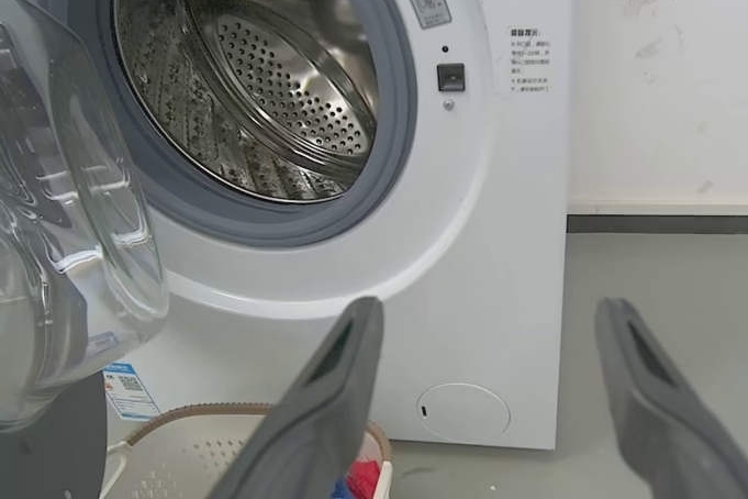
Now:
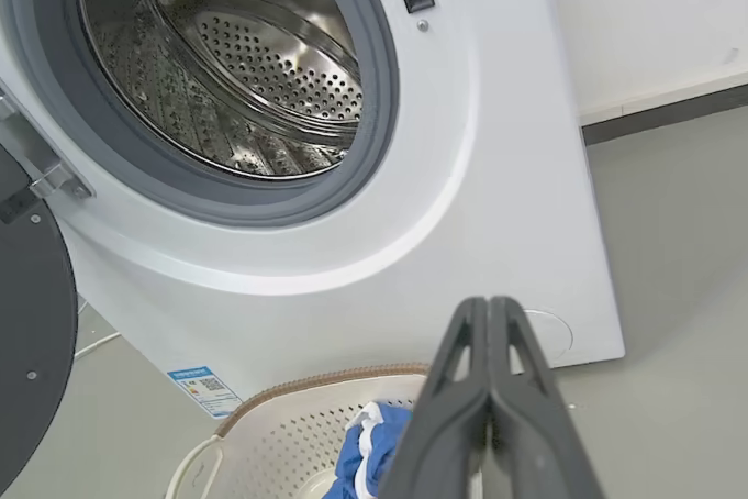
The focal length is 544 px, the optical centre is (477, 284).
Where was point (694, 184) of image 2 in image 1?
[649, 294]
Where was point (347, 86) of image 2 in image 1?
[348, 121]
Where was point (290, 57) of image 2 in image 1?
[300, 79]
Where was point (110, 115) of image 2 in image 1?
[111, 95]
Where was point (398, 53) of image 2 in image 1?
[418, 120]
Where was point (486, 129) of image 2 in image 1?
[482, 210]
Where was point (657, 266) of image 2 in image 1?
[601, 365]
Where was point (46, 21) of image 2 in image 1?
out of view
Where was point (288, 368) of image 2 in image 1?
[217, 385]
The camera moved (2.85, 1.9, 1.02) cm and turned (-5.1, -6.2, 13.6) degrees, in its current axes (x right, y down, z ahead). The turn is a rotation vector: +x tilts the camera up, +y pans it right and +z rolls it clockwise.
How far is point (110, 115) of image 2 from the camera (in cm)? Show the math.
Match in image 1: (111, 95)
Lens distortion: small
Corrected for the turn = (111, 95) rotated by (5.1, 6.2, -13.6) degrees = (145, 137)
Disparity in x = 145 - 110 = 35 px
Pixels from centre = 145 - 477 = -332 px
Depth = (focal length * move right - pixels from centre * move ahead) / disparity = (544 * 2.85 - (-332) * 1.02) / 35 = (1550.4 - (-338.64)) / 35 = 1889.04 / 35 = 54.0 cm
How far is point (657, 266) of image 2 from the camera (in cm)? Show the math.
Match in image 1: (601, 365)
Lens distortion: small
Corrected for the turn = (601, 365) rotated by (5.1, 6.2, -13.6) degrees = (674, 279)
Disparity in x = 674 - 657 = 17 px
Pixels from centre = 674 - 477 = 197 px
Depth = (focal length * move right - pixels from centre * move ahead) / disparity = (544 * 2.85 - 197 * 1.02) / 17 = (1550.4 - 200.94) / 17 = 1349.46 / 17 = 79.4 cm
